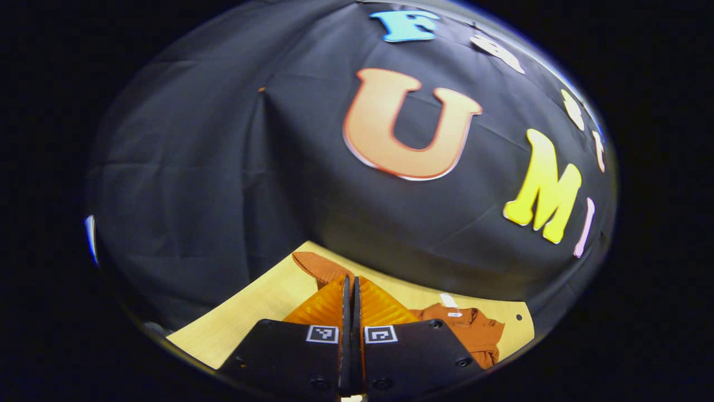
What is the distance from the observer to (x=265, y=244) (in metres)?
0.571

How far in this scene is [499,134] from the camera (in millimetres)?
300

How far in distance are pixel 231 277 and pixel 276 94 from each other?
74.0cm

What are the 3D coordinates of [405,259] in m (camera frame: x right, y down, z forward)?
(0.139, 0.175, 0.465)

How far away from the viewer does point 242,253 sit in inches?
21.15

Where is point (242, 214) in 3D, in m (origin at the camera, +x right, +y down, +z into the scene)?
(-0.370, 0.034, 0.497)

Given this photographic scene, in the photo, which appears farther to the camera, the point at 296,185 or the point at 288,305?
the point at 296,185

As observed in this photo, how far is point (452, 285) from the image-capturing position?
459 mm

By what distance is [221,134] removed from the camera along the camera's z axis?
0.354 meters

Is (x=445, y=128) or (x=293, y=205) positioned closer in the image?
(x=445, y=128)

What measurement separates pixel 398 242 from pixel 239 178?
506 millimetres

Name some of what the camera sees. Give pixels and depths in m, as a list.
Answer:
- counter [268, 301]: 0.295 m
- small white tag [447, 301]: 0.437 m

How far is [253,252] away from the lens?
565 millimetres

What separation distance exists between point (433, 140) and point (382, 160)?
5.19 inches

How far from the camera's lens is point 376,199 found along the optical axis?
1.365 feet

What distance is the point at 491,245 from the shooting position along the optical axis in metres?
0.356

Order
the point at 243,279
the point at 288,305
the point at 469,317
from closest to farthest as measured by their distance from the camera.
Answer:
the point at 288,305 → the point at 469,317 → the point at 243,279

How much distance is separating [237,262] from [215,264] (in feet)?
0.319
